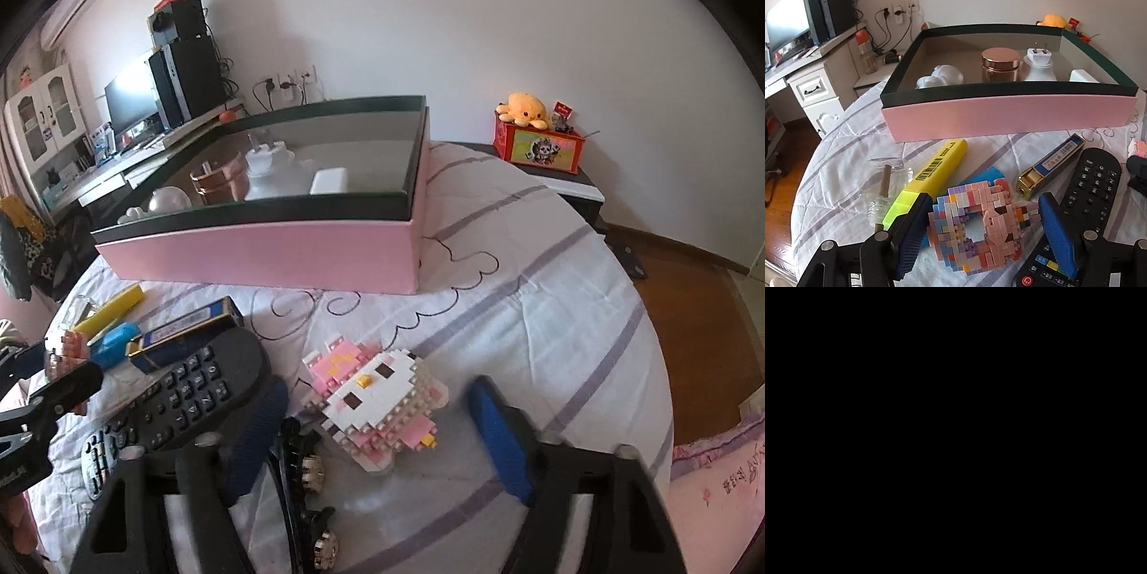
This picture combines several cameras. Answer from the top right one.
> Before the grasp: does the blue-gold lighter box @ (x=1050, y=171) fit within a 43 millimeters grip aperture? (Y/N)
Y
